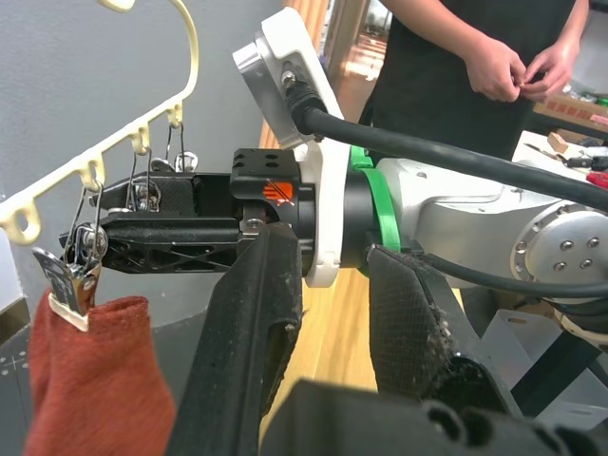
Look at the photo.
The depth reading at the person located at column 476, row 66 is 74.1 cm.
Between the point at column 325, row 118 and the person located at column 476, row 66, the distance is 77.6 cm.
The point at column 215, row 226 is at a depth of 14.0 cm.
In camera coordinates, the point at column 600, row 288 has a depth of 16.4 cm.
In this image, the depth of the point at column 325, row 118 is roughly 10.8 cm.
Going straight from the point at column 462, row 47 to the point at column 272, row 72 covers 75.2 cm.
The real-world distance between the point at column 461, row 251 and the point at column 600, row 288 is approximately 6.0 cm.
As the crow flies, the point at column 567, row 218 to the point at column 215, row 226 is 16.0 cm.
